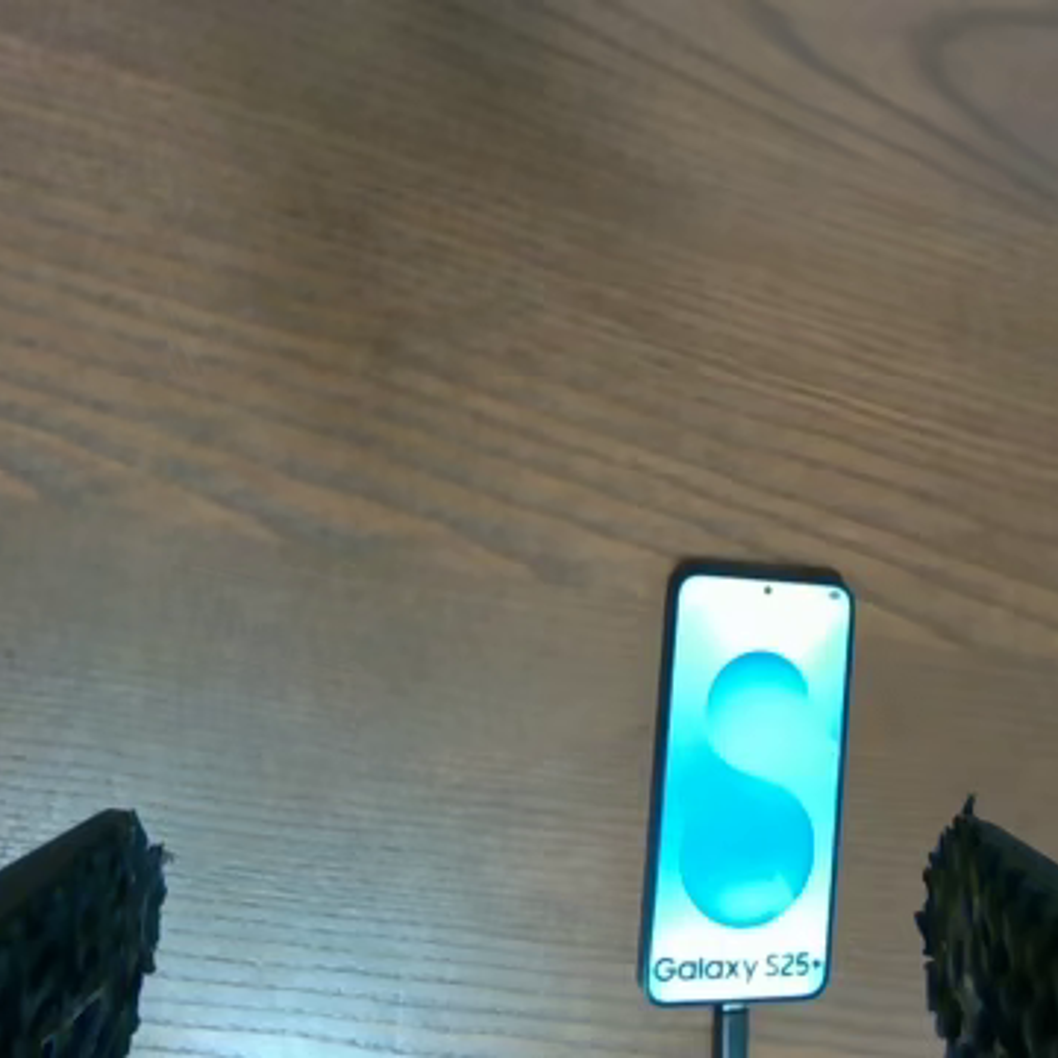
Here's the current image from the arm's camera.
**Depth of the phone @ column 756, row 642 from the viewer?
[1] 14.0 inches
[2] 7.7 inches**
[1] 14.0 inches

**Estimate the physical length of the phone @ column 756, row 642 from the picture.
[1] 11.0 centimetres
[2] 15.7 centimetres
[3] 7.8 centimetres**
[2] 15.7 centimetres

